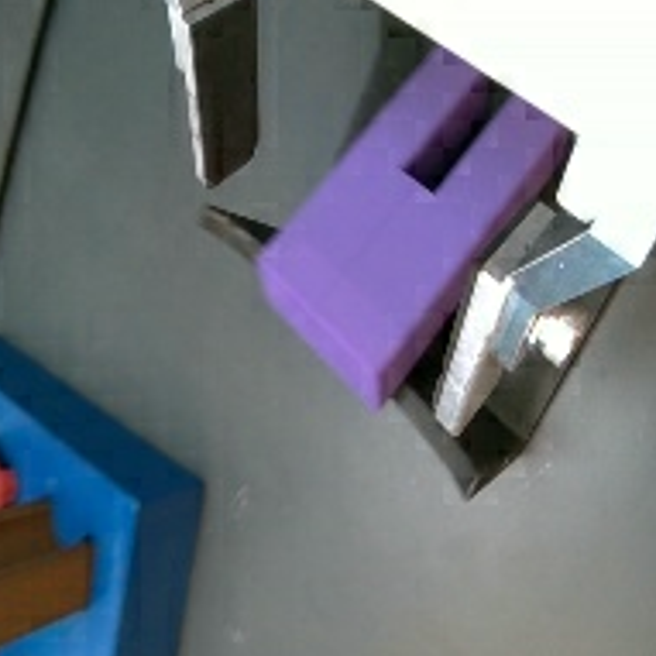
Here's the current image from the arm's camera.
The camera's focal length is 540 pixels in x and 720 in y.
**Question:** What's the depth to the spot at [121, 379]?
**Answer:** 0.329 m

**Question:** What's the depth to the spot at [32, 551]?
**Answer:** 0.267 m

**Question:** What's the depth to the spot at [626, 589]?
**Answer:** 0.195 m

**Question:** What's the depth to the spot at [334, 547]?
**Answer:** 0.253 m

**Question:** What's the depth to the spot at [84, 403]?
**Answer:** 0.338 m

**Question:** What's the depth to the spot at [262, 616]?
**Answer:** 0.272 m

